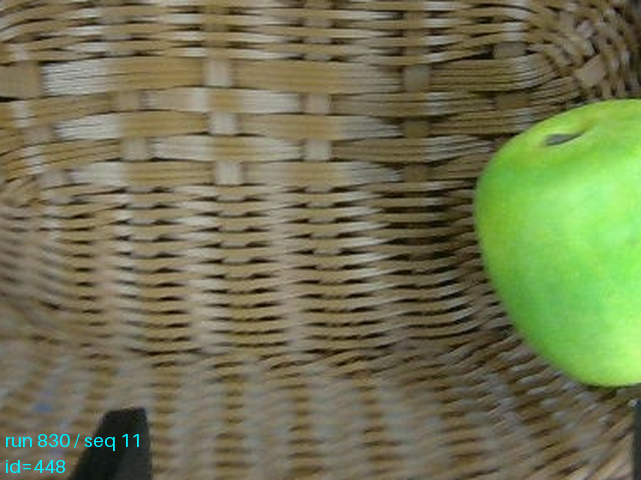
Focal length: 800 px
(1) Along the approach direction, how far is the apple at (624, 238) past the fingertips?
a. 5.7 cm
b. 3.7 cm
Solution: a.
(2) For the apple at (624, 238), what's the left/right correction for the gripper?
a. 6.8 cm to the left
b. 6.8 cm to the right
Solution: b.
